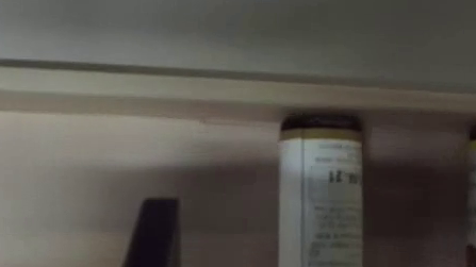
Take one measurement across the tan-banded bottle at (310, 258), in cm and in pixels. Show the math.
True span ≈ 2.3 cm
Edge pixels: (278, 258), (362, 258)
Span in pixels = 362 - 278 = 84 px
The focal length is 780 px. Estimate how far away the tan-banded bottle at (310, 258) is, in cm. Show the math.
Depth = focal length × true span / span in pixels = 780 × 2.3 / 84 = 21.4 cm
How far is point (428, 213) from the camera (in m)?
0.246
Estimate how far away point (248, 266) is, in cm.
23.1
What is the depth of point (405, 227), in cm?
24.4
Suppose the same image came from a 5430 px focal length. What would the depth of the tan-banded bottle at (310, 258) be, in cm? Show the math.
Depth = focal length × true span / span in pixels = 5430 × 2.3 / 84 = 148.7 cm
